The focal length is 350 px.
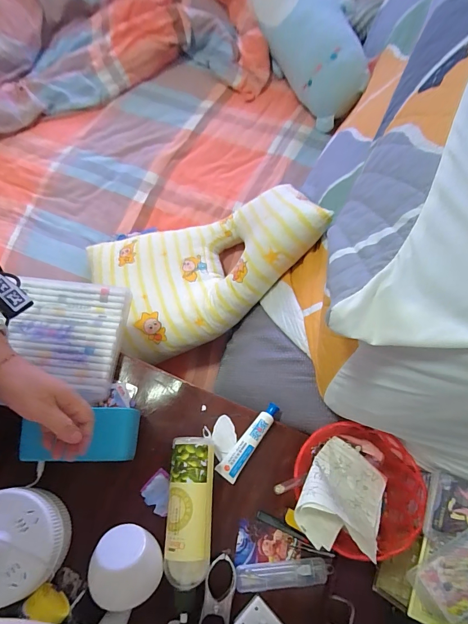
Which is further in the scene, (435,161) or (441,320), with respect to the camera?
(435,161)

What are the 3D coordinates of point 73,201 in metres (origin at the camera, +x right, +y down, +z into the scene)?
(-0.436, -0.293, 0.988)

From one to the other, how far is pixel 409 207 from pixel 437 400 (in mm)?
175

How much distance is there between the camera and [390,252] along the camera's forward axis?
30.9 centimetres

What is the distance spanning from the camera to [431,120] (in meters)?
0.41

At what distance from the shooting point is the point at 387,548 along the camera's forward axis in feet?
1.24

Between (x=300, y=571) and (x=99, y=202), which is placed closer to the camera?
(x=300, y=571)

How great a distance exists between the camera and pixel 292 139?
1.08 metres

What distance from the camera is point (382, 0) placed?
1170 mm

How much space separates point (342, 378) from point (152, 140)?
976 mm

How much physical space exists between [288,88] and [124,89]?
51.9cm

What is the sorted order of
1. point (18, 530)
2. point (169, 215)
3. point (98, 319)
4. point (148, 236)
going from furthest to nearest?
point (169, 215) → point (148, 236) → point (98, 319) → point (18, 530)

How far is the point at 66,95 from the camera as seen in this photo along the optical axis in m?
1.12

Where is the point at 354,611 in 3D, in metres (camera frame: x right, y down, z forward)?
(0.157, 0.393, 0.420)

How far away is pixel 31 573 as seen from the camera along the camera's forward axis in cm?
38.8

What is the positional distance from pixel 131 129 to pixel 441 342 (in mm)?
1134

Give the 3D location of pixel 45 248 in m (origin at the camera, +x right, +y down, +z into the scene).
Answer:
(-0.484, -0.154, 0.918)

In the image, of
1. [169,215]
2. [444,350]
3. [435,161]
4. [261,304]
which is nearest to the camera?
[444,350]

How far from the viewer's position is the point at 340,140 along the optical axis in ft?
2.92

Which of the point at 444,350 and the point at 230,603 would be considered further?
the point at 230,603

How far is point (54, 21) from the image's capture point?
1236 millimetres

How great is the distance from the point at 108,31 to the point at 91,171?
1.780ft

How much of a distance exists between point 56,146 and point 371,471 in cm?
115.5
